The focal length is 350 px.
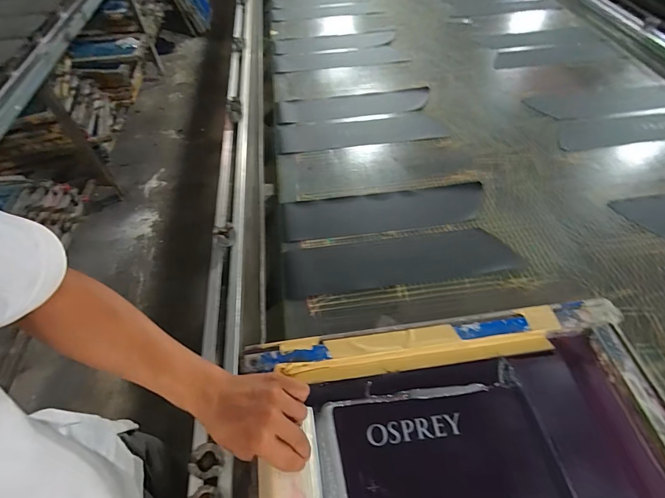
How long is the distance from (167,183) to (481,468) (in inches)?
78.53

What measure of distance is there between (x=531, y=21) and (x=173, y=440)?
5.762 feet

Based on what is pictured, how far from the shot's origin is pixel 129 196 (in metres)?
1.887

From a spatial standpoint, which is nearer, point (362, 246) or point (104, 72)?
point (362, 246)

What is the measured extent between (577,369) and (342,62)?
1.031m

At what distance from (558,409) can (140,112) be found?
284.0 cm

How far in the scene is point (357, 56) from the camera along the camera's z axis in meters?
1.148

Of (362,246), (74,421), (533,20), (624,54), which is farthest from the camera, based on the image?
(533,20)

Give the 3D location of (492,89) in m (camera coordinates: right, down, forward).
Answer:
(0.450, -0.450, 0.980)

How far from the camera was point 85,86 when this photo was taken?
68.35 inches

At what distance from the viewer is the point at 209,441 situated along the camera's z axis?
43.2cm

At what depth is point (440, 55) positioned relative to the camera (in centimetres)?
120.1

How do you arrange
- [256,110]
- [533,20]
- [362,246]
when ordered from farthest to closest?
1. [533,20]
2. [256,110]
3. [362,246]

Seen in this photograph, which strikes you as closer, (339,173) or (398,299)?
(398,299)

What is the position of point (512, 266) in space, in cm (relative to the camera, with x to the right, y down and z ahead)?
(32.1, 3.1, 62.1)

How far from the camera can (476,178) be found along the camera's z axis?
2.526ft

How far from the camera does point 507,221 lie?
27.16 inches

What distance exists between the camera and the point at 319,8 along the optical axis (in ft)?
4.574

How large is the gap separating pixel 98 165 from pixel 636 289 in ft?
6.809

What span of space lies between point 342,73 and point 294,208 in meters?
0.594

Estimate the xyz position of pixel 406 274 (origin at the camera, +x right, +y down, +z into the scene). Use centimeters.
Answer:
(13.2, 4.6, 61.8)

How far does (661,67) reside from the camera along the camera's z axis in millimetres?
1034
